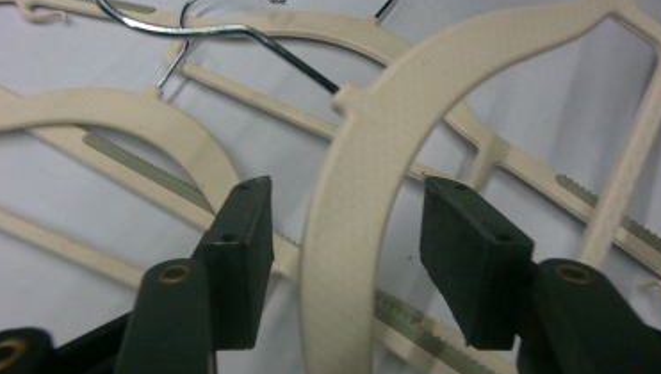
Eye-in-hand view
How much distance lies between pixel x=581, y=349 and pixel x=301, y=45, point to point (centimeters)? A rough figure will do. About 17 centimeters.
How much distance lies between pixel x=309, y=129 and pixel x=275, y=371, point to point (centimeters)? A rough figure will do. About 9 centimeters.
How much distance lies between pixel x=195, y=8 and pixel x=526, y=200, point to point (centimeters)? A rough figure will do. About 18 centimeters.
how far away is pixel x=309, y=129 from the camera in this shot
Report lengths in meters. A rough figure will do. About 0.17 meters.
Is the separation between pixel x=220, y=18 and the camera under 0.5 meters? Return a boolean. True
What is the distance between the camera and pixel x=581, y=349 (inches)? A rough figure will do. About 2 inches.
